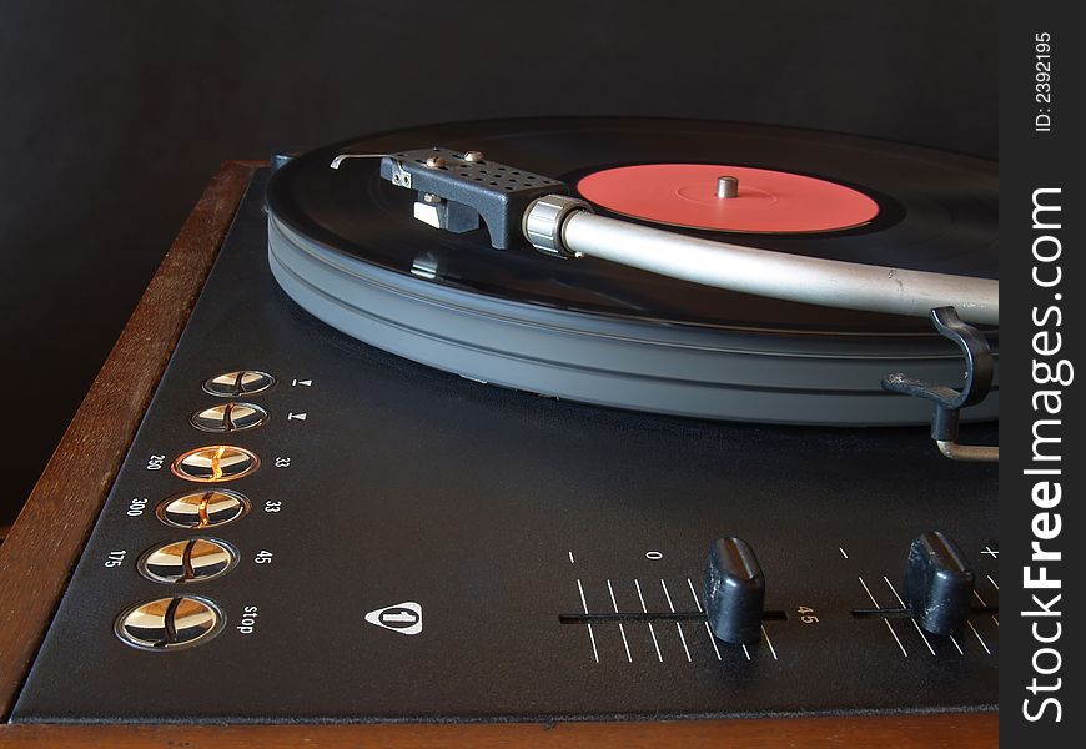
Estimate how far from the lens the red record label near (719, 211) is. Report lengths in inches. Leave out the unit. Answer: 26.0
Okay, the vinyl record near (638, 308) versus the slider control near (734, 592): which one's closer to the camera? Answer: slider control
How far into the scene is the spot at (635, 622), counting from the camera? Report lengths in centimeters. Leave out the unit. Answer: 43.1
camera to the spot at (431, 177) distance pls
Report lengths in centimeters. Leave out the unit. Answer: 55.6
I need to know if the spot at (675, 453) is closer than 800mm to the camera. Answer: yes
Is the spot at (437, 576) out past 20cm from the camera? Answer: yes
